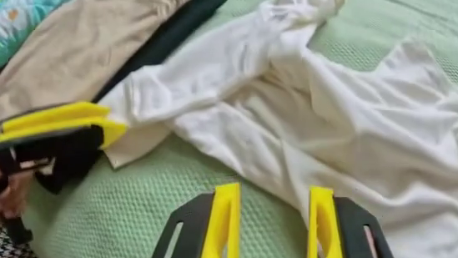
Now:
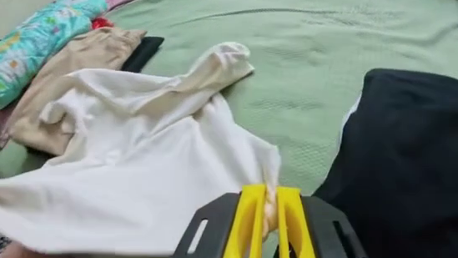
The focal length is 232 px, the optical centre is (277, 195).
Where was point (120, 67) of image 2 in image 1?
[157, 28]
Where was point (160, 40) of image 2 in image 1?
[220, 0]
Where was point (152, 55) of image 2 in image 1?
[207, 18]
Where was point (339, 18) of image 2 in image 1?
[455, 31]
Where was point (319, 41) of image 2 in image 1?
[449, 59]
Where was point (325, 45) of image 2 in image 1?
[457, 68]
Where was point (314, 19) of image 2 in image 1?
[431, 23]
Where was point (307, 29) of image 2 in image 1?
[429, 36]
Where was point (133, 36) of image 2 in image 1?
out of view
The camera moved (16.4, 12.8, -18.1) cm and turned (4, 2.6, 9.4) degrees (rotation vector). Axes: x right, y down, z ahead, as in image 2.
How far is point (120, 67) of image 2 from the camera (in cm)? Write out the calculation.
Same point in image 1: (157, 28)
Lens distortion: too large to triangulate
Depth by eye ~ 49.2 cm
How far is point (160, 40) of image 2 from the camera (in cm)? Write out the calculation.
Same point in image 1: (220, 0)
Lens distortion: too large to triangulate
Depth by eye ~ 56.8 cm
